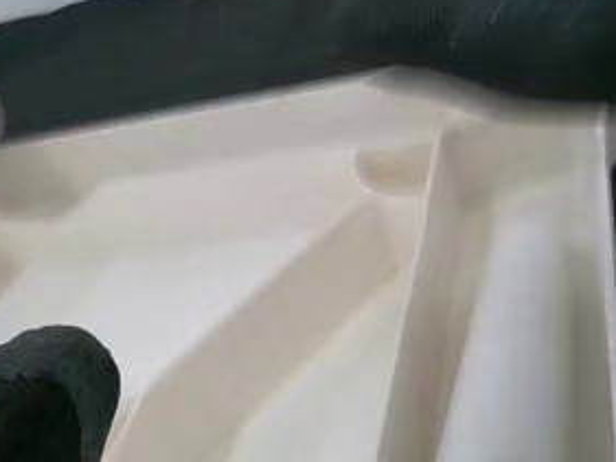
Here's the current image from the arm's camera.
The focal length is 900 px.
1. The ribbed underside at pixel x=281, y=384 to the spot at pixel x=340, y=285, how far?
39 mm
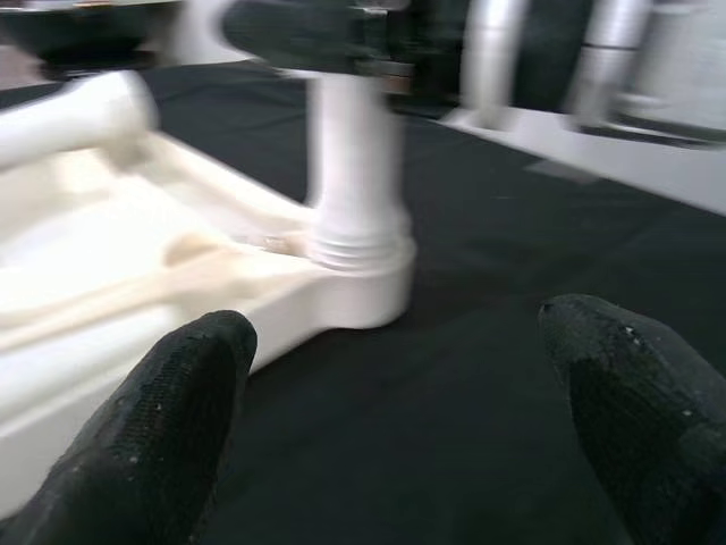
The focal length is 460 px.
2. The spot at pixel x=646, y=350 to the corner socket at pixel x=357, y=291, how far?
157 mm
